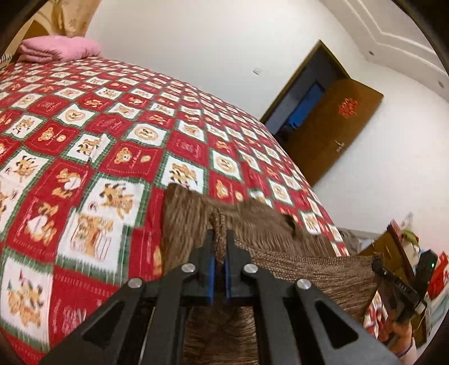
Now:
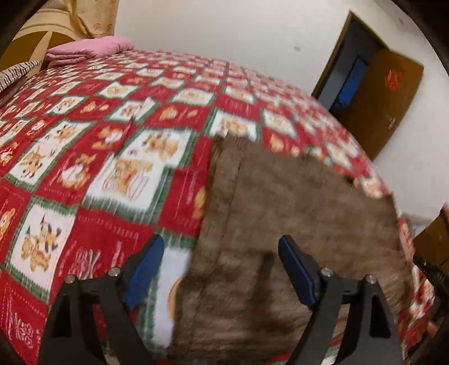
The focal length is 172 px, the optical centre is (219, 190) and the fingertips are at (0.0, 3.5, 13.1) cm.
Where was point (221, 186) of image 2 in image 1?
[174, 243]
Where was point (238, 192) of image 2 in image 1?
[187, 250]
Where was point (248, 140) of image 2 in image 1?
[195, 191]
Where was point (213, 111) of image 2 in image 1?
[165, 157]
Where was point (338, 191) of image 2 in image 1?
[275, 236]
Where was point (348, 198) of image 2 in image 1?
[285, 240]
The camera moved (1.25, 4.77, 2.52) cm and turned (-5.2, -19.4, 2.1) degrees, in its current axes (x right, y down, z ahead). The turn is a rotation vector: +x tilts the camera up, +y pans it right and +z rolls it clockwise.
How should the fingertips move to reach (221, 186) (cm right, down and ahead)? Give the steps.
In image 1: (174, 243)
Lens distortion: too large to triangulate
Estimated depth ≈ 14.8 cm
Right of the camera = (x - centre x) × depth / focal length = (221 - 219) × 14.8 / 172 = 0.2 cm
Down from the camera = (y - centre y) × depth / focal length = (186 - 190) × 14.8 / 172 = -0.3 cm
From the fingertips = (right, down, depth) - fingertips = (0.2, -0.3, 14.8) - (0.0, 3.5, 13.1) = (0.2, -3.8, 1.7) cm
Between the fingers? no
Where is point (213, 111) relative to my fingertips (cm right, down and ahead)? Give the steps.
In image 1: (165, 157)
Lens distortion: too large to triangulate
Estimated depth ≈ 27.8 cm
Right of the camera ≈ -1.0 cm
Down from the camera ≈ -13.6 cm
From the fingertips = (right, down, depth) - fingertips = (-1.0, -13.6, 27.8) - (0.0, 3.5, 13.1) = (-1.0, -17.1, 14.7) cm
Between the fingers? no
